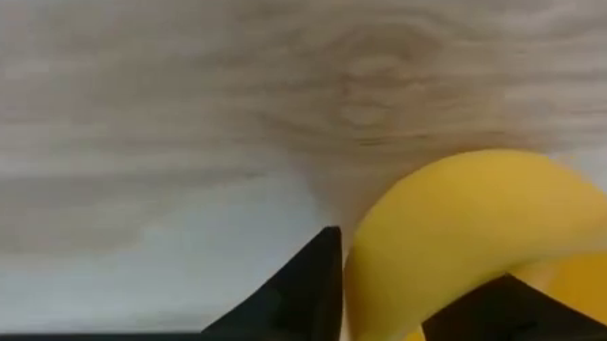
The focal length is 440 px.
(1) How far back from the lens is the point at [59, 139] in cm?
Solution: 10.1 centimeters.
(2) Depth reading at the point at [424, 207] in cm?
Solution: 10.2 centimeters.
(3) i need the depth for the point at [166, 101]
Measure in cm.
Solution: 9.8 centimeters.
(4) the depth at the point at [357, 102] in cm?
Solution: 10.0 centimeters.
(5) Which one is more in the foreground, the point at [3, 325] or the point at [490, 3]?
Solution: The point at [490, 3].
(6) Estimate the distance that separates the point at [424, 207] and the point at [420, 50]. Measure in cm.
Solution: 3.6 centimeters.
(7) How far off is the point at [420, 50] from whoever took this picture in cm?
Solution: 9.5 centimeters.
